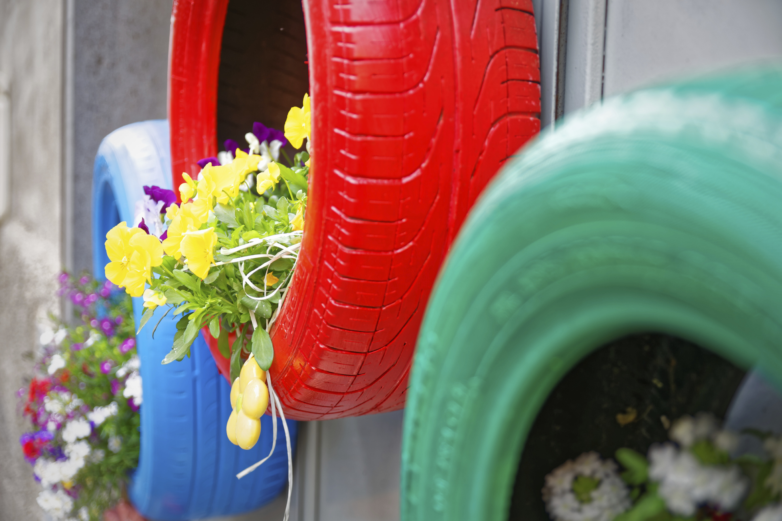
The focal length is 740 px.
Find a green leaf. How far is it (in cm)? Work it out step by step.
Location: (236, 355)
Opposite edges: (232, 381), (240, 328)
Apparent span = sqrt((240 - 232)^2 + (381 - 328)^2) = 54 px
True span: about 5.0 cm
Depth = focal length * true span / apparent span = 740 * 5.0 / 54 = 68.5 cm
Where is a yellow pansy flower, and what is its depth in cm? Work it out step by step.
Location: (131, 257)
Opposite edges: (124, 221), (134, 296)
Apparent span = sqrt((134 - 124)^2 + (296 - 221)^2) = 76 px
True span: about 6.6 cm
Depth = focal length * true span / apparent span = 740 * 6.6 / 76 = 64.3 cm
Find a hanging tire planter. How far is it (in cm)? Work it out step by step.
Location: (183, 386)
Opposite edges: (114, 132), (217, 514)
Apparent span = sqrt((217 - 114)^2 + (514 - 132)^2) = 396 px
True span: about 53.0 cm
Depth = focal length * true span / apparent span = 740 * 53.0 / 396 = 99.0 cm
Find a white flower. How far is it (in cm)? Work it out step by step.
Location: (694, 481)
Opposite edges: (649, 466), (741, 497)
Apparent span = sqrt((741 - 649)^2 + (497 - 466)^2) = 97 px
True span: about 5.2 cm
Depth = focal length * true span / apparent span = 740 * 5.2 / 97 = 39.7 cm
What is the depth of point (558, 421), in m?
0.438
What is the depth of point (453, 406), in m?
0.430
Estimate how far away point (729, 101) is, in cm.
35.1
